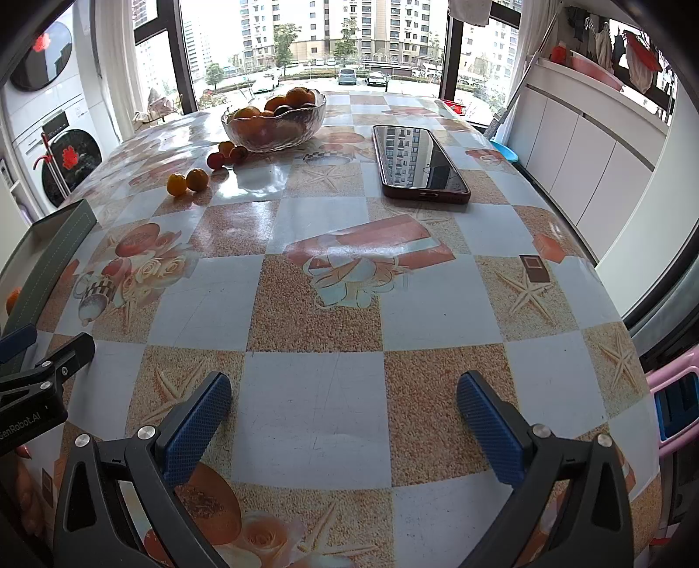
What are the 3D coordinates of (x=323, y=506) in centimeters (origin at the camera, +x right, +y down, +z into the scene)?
(-0.7, 7.8, 7.9)

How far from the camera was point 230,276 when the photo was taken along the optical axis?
0.145 metres

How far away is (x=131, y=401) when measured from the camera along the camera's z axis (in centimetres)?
9.8

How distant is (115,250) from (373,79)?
320.2 cm

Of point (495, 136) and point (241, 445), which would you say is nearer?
point (241, 445)

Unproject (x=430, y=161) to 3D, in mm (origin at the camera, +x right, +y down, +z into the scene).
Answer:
(81, -125, 213)

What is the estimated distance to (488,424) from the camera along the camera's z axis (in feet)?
0.248

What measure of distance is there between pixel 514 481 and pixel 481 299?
0.100 m

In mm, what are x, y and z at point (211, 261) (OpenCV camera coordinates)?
(-82, -23, 152)

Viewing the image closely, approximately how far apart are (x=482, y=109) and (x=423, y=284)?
2158mm

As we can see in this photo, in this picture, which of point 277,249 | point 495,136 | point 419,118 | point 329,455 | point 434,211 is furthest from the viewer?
point 495,136

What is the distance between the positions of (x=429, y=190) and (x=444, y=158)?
0.070 meters

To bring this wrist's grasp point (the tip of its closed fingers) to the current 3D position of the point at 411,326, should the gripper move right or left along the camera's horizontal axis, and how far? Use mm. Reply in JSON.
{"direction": "right", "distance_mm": 32}

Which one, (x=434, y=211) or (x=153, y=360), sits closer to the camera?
(x=153, y=360)

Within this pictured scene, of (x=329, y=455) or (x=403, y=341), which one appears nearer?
(x=329, y=455)

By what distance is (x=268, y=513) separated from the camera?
7.6cm

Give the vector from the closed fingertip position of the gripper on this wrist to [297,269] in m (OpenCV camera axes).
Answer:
(-0.026, -0.053, 0.017)

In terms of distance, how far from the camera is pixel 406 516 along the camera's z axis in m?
0.075

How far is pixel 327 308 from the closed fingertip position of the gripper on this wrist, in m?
0.033

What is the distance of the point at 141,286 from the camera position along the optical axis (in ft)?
0.465

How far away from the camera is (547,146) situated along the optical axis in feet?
3.229

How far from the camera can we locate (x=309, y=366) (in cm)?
11.4

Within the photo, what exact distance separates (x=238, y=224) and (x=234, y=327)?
0.274 ft

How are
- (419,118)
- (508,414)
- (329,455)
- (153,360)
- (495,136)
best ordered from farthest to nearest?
(495,136), (419,118), (153,360), (329,455), (508,414)

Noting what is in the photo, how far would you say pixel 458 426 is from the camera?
96 mm

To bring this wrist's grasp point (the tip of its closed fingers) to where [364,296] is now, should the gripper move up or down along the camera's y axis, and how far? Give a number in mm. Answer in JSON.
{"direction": "up", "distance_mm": 37}
